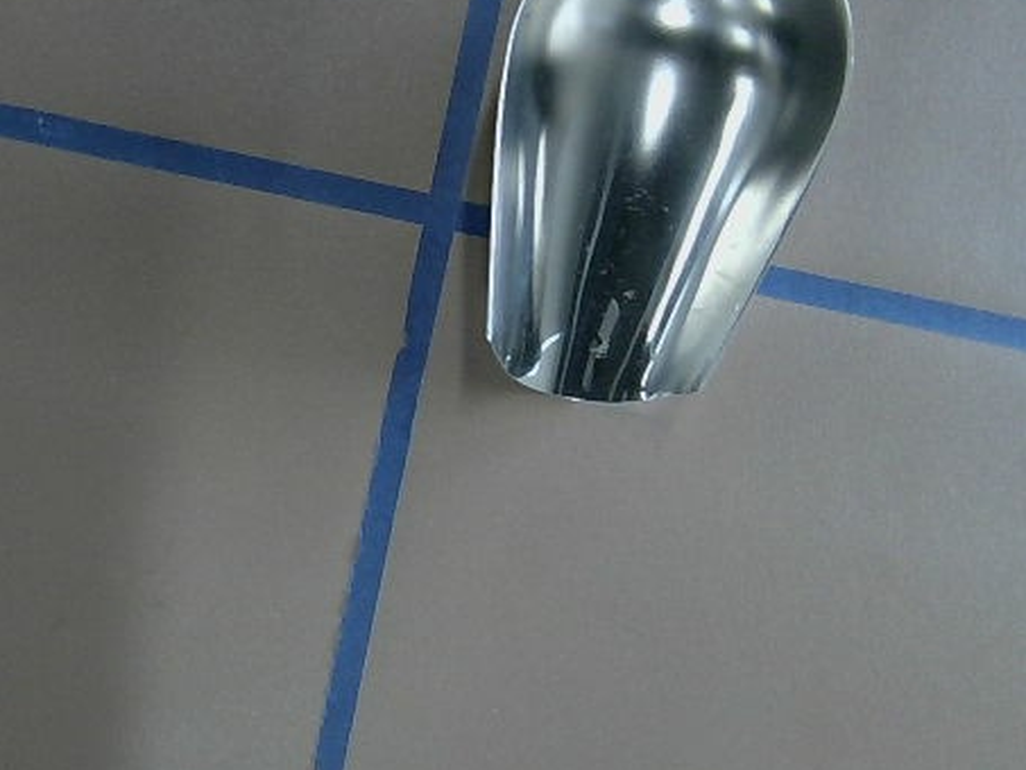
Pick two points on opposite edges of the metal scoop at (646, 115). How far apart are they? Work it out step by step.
Real size ≈ 9.1 cm
Edges: (501, 95), (824, 141)
Size in the image = sqrt((824 - 501)^2 + (141 - 95)^2) = 326 px
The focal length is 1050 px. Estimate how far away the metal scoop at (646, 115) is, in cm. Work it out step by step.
Distance from the camera = focal length * real size / size in the image = 1050 * 9.1 / 326 = 29.3 cm
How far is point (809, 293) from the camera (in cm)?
33.5
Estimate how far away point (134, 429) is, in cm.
32.4
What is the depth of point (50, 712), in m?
0.329
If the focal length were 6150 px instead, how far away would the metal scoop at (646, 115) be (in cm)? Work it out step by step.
Distance from the camera = focal length * real size / size in the image = 6150 * 9.1 / 326 = 171.7 cm
